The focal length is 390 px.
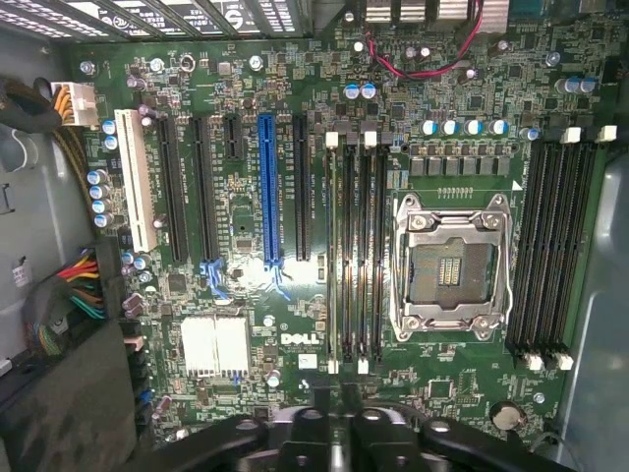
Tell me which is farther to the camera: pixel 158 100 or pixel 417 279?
pixel 417 279

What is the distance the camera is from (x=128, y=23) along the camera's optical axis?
19.0 centimetres

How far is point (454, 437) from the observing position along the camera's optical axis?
8.9 cm

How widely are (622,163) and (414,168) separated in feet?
0.403

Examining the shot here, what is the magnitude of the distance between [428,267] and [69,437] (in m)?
0.225

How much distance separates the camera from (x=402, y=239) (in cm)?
24.9

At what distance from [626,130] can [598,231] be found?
0.063m

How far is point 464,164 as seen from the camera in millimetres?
232

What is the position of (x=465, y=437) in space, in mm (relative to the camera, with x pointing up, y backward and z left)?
(-45, -89, -35)

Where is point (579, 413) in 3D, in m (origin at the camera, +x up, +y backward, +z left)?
(-0.120, -0.266, -0.184)

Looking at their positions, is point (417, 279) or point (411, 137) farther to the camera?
point (417, 279)

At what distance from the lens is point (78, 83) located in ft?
0.755

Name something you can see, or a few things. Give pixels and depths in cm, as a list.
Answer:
- CPU socket [452,265]: 25.3 cm

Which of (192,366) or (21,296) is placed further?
(192,366)

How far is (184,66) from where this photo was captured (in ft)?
0.742

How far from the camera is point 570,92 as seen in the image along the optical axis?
223 mm

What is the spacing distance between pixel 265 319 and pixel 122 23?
0.624ft

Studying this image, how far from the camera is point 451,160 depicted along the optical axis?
231 millimetres
